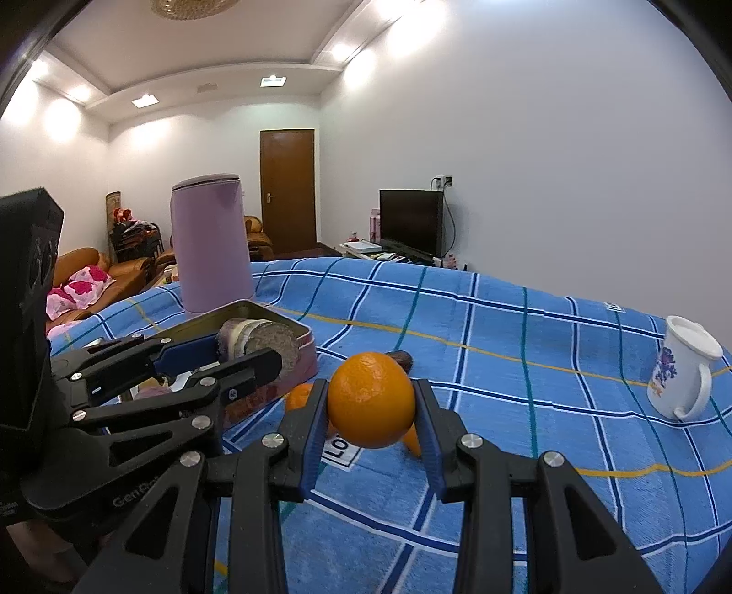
(1) What's the z-distance of the spot at pixel <327, 124> from the camera (m)?
Solution: 3.405 metres
(2) depth of the spot at pixel <503, 98>
Report lengths in m.
Solution: 1.095 metres
(3) what is distance of the spot at pixel <196, 417> to the camera
Report lengths in m.
Solution: 0.078 metres
(4) How far does the spot at pixel <323, 151> lie from the point of view of this shot (m)?
Solution: 3.681 metres
(5) I want to know how far the spot at pixel <228, 219> is from the camera. Report lengths in m.
Solution: 0.376 metres
